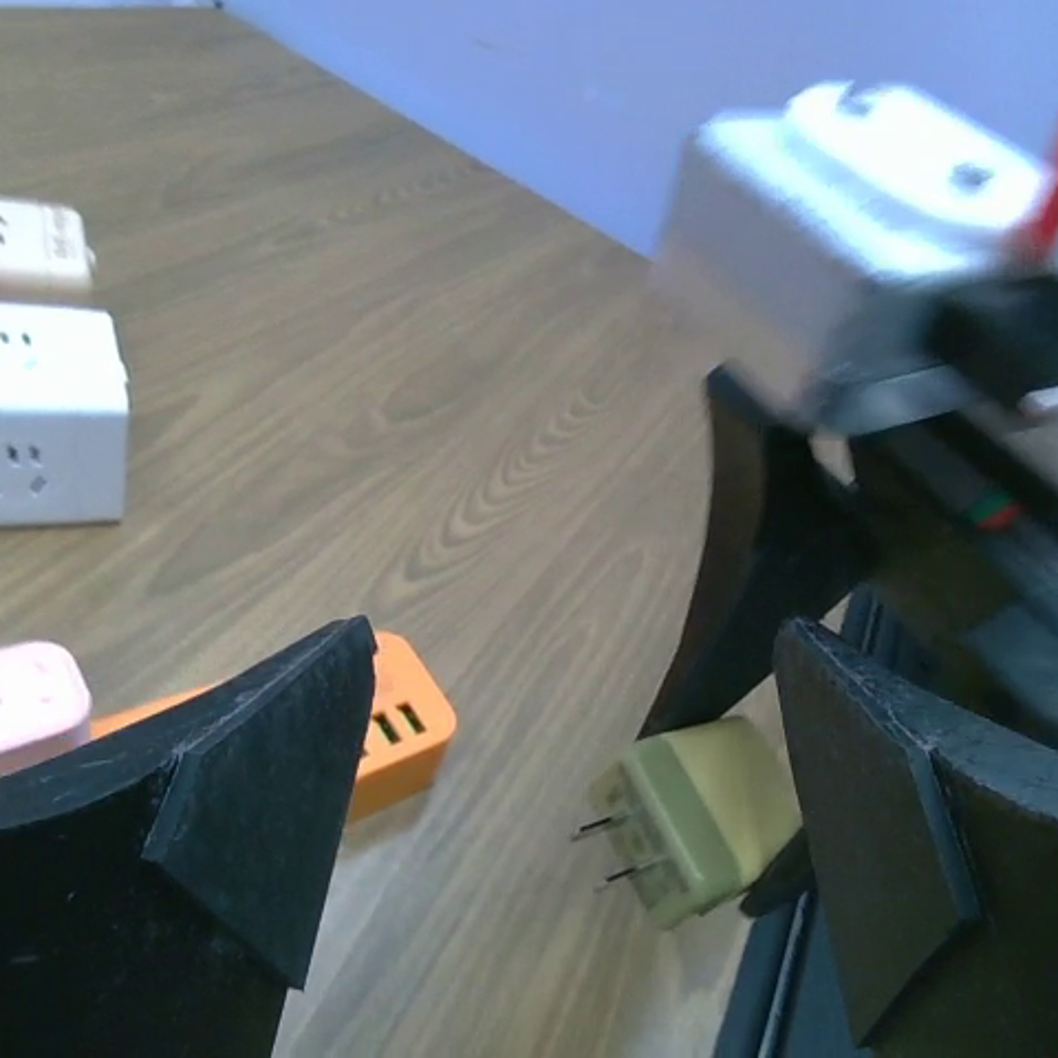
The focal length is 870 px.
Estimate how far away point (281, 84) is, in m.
0.689
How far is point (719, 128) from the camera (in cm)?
10.6
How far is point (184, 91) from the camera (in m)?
0.615
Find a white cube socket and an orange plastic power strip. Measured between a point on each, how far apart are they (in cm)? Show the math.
White cube socket: at (20, 402), depth ~ 27.9 cm
Orange plastic power strip: at (413, 717), depth ~ 28.7 cm
Gap in the image plane ~ 16.4 cm
Depth gap = 28.7 - 27.9 = 0.8 cm
Distance = sqrt(gap in the image plane**2 + depth gap**2) = sqrt(16.4**2 + 0.8**2) = 16.4 cm
